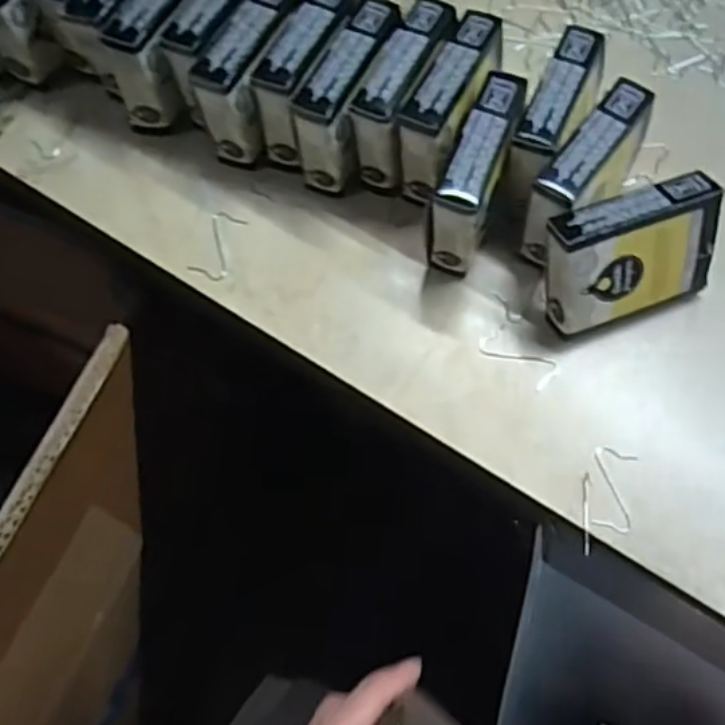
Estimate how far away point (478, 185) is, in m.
0.340
